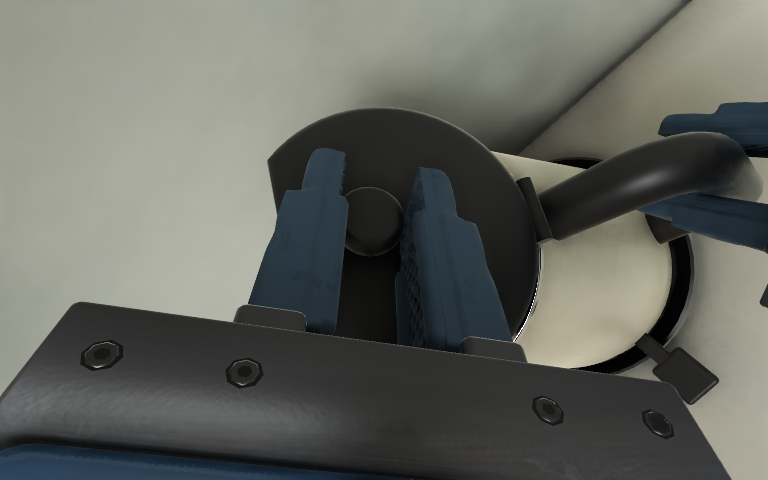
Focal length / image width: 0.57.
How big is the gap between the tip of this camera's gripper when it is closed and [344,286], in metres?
0.03

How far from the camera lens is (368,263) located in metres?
0.16

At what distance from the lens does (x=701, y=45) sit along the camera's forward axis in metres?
0.34

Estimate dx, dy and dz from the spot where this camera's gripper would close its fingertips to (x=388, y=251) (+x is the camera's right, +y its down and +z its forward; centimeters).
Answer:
(0.5, 1.9, 1.2)

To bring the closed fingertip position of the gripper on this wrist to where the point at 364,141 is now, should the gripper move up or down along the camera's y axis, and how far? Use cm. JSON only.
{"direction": "up", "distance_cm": 2.4}

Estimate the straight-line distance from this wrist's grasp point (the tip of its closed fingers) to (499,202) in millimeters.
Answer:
58

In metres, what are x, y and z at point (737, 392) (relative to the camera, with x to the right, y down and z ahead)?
(0.243, 0.105, 0.309)

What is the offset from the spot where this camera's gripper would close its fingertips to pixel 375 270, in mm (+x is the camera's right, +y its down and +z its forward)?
(0, 26, 10)

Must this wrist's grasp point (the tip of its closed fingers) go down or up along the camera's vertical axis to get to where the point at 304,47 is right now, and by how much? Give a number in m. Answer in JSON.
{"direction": "up", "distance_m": 0.086}

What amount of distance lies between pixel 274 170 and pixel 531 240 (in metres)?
0.11

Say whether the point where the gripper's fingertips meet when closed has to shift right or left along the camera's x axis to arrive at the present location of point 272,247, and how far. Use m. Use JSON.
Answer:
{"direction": "left", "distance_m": 0.021}

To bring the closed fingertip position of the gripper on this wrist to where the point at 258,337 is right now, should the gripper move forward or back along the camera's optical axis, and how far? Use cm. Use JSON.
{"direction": "back", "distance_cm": 8.8}

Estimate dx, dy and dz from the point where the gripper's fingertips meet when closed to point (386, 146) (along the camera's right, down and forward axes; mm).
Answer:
(4, -23, 29)

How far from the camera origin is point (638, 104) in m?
0.36

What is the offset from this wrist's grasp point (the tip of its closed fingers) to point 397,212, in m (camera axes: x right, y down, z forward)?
(0.008, 0.006, -0.002)

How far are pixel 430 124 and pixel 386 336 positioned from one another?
92mm

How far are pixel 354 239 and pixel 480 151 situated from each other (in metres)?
0.08

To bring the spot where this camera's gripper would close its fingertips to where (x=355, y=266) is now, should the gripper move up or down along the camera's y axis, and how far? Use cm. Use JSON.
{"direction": "down", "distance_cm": 2.5}

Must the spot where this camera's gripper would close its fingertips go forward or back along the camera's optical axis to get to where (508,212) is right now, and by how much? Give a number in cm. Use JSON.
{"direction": "forward", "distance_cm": 2.8}

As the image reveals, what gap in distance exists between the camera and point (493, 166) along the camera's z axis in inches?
7.44
